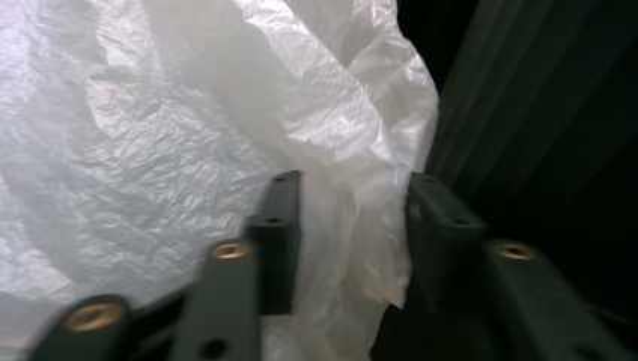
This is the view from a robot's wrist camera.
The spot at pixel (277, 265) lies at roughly 0.08 m from the camera.
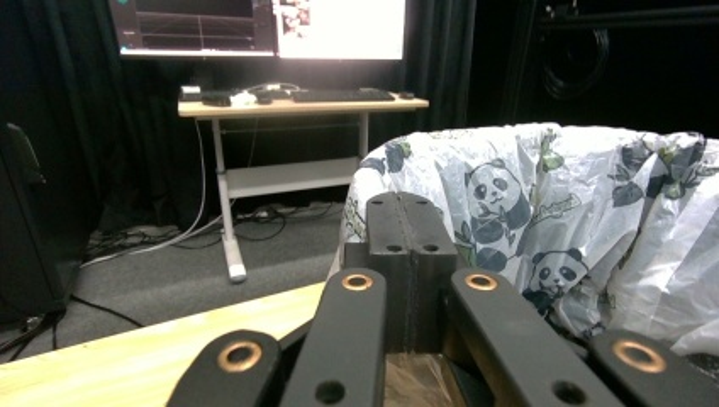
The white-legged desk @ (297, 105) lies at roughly 1.40 m from the camera.
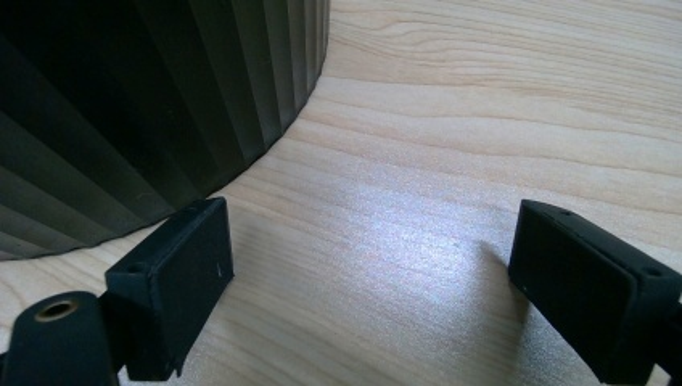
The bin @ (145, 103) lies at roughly 0.07 m from the camera.
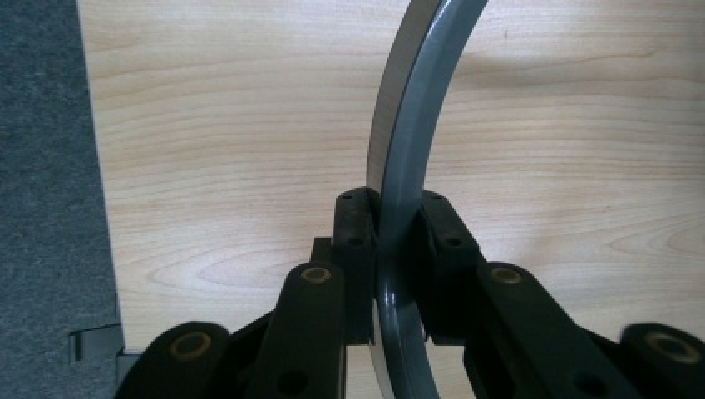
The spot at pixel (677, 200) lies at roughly 0.25 m from the camera.
